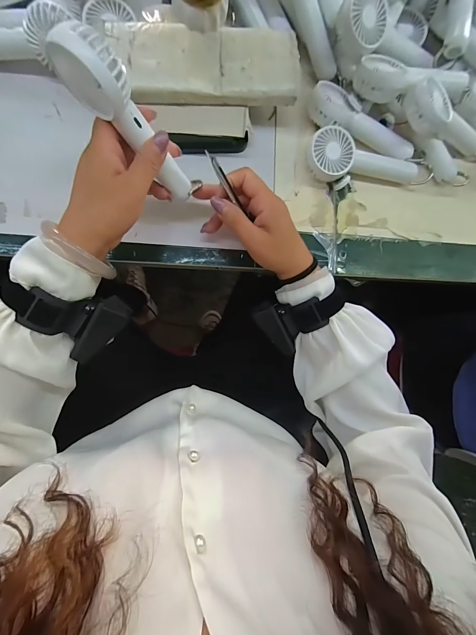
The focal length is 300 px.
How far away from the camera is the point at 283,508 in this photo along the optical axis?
0.23m

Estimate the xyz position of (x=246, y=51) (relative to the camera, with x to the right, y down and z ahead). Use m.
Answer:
(0.010, -0.288, 0.323)

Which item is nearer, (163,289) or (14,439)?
(14,439)

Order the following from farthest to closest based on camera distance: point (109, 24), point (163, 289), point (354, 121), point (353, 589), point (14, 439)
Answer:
point (163, 289) > point (354, 121) > point (109, 24) > point (14, 439) > point (353, 589)

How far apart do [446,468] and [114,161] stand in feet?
4.84

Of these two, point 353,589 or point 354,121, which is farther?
point 354,121

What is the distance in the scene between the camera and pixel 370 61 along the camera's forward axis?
1.105 feet

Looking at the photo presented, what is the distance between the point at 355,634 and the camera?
0.516 ft

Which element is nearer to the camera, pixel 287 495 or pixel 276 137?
pixel 287 495

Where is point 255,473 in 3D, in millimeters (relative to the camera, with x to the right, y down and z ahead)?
(14, 131, 249)

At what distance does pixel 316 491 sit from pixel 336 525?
0.02 meters

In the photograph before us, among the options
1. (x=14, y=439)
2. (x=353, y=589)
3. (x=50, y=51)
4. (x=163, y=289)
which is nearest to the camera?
(x=353, y=589)

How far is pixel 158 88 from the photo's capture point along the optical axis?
311 millimetres

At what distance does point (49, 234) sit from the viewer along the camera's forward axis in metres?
0.25

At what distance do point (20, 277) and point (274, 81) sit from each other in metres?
0.32

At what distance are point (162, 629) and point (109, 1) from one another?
545mm

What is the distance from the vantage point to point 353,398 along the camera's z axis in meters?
0.33

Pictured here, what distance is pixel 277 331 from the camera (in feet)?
1.18

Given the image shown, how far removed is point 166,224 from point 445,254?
1.211 feet

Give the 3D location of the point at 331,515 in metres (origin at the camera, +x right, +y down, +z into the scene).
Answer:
(0.066, 0.140, 0.211)

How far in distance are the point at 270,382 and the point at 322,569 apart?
0.27 metres

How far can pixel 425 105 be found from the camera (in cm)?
33.1

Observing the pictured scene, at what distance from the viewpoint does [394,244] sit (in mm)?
396
